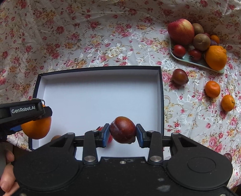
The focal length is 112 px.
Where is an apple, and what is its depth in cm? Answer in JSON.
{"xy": [180, 31], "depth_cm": 20.8}
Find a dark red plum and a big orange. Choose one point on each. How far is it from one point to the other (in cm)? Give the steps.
Dark red plum: at (122, 130), depth ~ 11.9 cm
Big orange: at (216, 58), depth ~ 18.7 cm
Difference in the image plane ~ 25.9 cm
Depth difference = 18.7 - 11.9 = 6.8 cm
Total distance = sqrt(difference in the image plane**2 + depth difference**2) = sqrt(25.9**2 + 6.8**2) = 26.8 cm
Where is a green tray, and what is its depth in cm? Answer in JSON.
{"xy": [195, 63], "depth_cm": 24.0}
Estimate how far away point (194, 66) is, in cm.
24.3
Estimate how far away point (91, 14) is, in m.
0.25
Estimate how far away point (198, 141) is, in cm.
19.4
